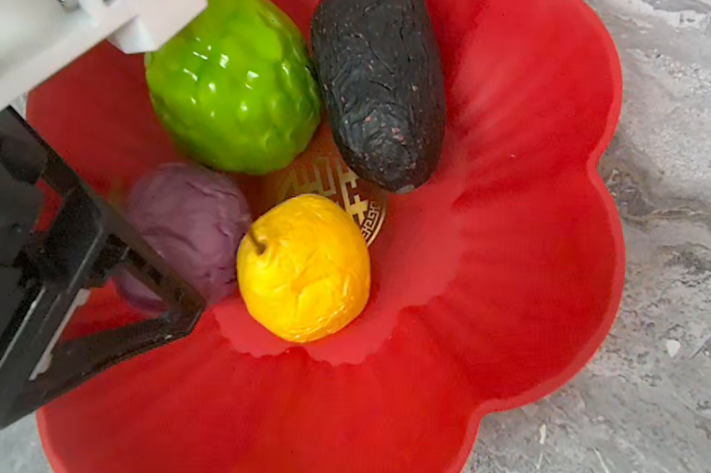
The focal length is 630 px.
With pixel x increasing to the right, is the bumpy green ball's x-coordinate minus the image centre's x positive or negative? -> Negative.
For someone standing behind the camera and looking the same way, is the bumpy green ball to their left or right? -> Left.
